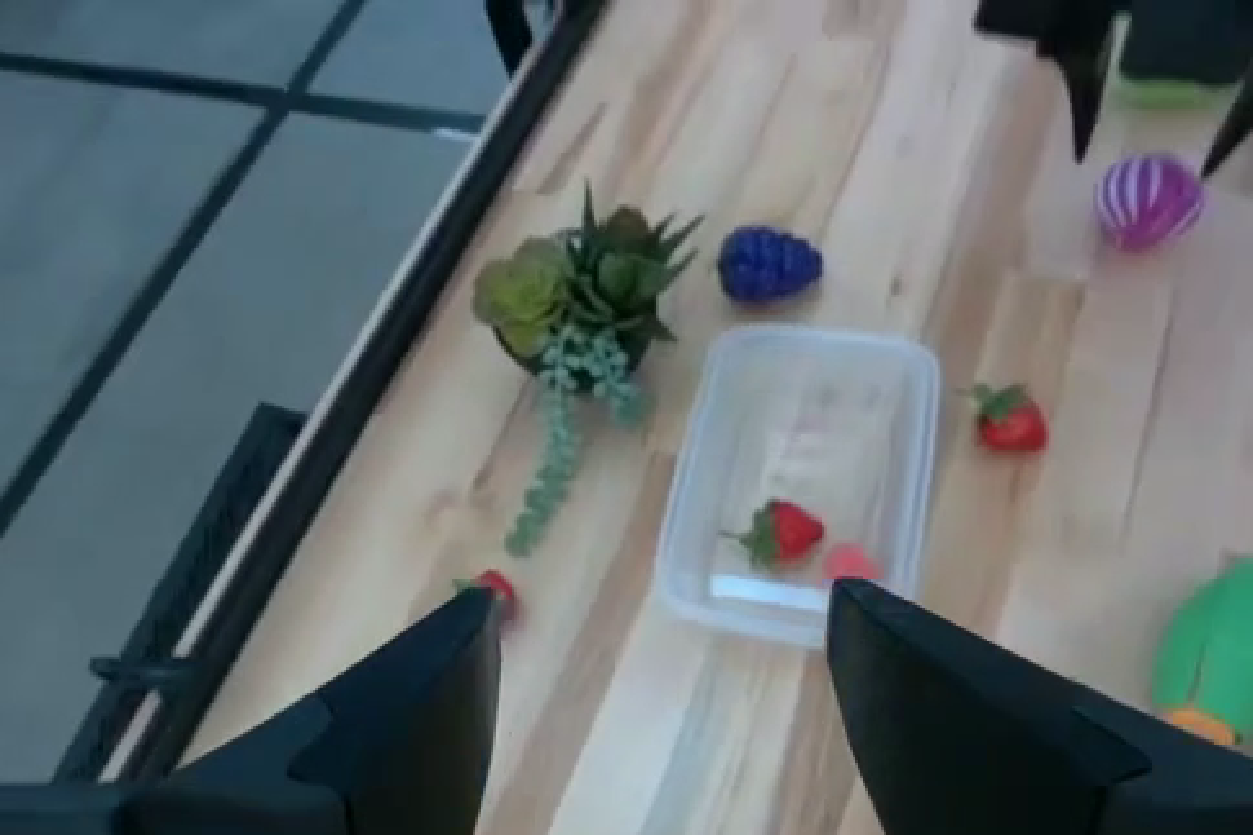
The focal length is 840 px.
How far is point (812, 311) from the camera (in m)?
0.525
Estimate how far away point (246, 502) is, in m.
0.892
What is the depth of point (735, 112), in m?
0.614
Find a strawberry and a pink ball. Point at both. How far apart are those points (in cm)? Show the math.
Strawberry: at (1014, 430), depth ≈ 43.9 cm
Pink ball: at (1150, 192), depth ≈ 45.5 cm
Difference across the image ≈ 15.6 cm
Depth difference = 45.5 - 43.9 = 1.6 cm
Distance = sqrt(difference across the image^2 + depth difference^2) = sqrt(15.6^2 + 1.6^2) = 15.7 cm
